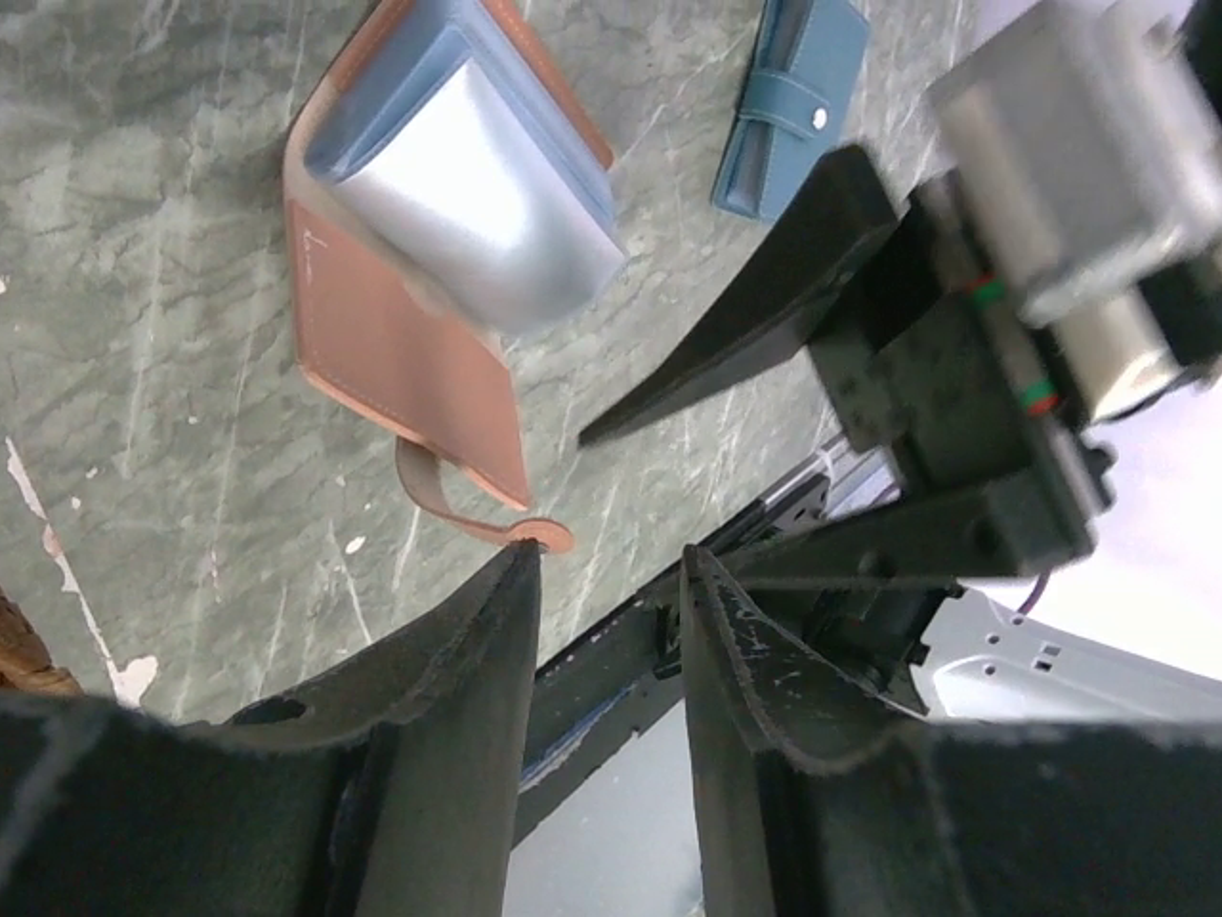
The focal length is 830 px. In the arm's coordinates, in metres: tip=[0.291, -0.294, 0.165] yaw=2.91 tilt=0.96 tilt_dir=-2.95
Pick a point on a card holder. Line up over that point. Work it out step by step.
Card holder: pixel (789, 96)
Going straight down, the gripper lands at: (195, 349)
Error right in the image ≈ 0.266 m
Error up in the image ≈ 0.042 m
Image right, in the arm's axes = (cos(yaw), sin(yaw)) = (cos(2.91), sin(2.91)) = (-0.973, 0.230)
Image up, in the arm's axes = (-sin(yaw), cos(yaw)) = (-0.230, -0.973)
Move = error right × image right + error up × image up = 0.266 × (-0.973, 0.230) + 0.042 × (-0.230, -0.973) = (-0.268, 0.020) m
Target = tip + move = (0.291, -0.294) + (-0.268, 0.020) = (0.023, -0.274) m
Distance to move = √((-0.268)² + 0.020²) = 0.269 m
Lined up already (within 0.02 m)? 0.269 ≥ 0.02, so no
